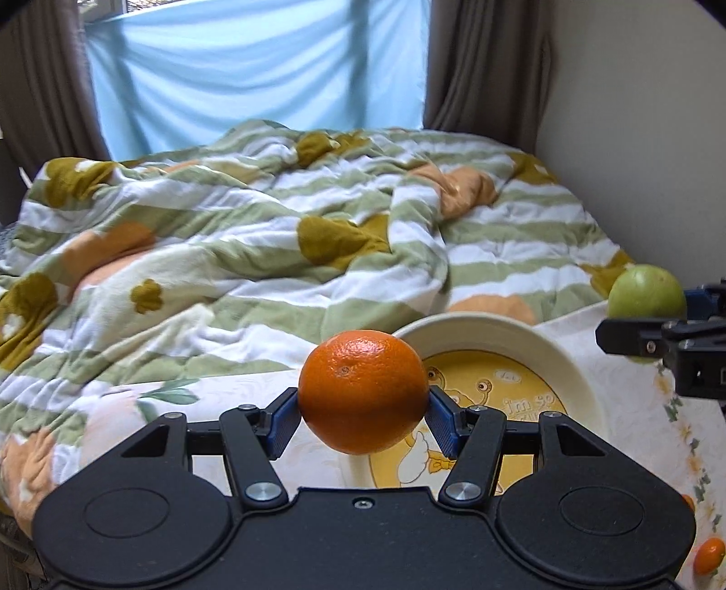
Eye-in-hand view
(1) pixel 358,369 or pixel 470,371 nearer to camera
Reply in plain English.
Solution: Pixel 358,369 is nearer.
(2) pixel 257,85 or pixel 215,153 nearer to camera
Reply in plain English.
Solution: Pixel 215,153 is nearer.
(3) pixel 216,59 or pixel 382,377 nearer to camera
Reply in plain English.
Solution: Pixel 382,377 is nearer.
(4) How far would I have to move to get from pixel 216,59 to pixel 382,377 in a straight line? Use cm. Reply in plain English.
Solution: About 133 centimeters, straight-line.
